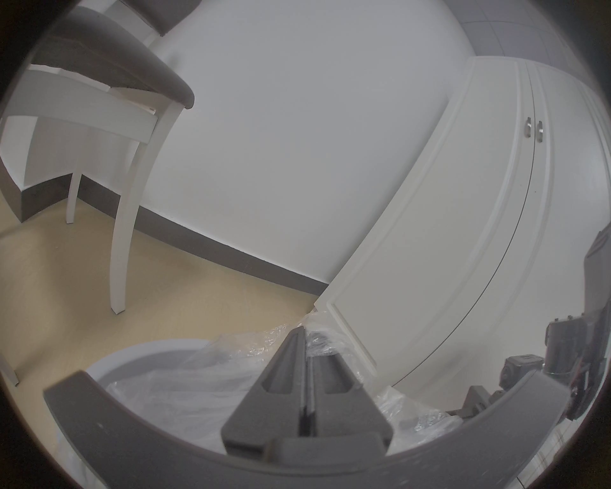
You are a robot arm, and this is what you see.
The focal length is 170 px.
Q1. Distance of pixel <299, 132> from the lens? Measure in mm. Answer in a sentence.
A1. I'd estimate 520 mm.

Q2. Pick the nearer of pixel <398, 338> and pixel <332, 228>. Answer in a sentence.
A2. Pixel <398, 338> is in front.

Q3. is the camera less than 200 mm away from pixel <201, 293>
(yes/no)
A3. No

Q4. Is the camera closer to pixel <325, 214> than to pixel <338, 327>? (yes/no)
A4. No

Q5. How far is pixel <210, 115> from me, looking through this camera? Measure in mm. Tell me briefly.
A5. Estimated at 392 mm.

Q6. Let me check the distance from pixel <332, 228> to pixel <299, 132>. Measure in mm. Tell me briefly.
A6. Looks like 438 mm.

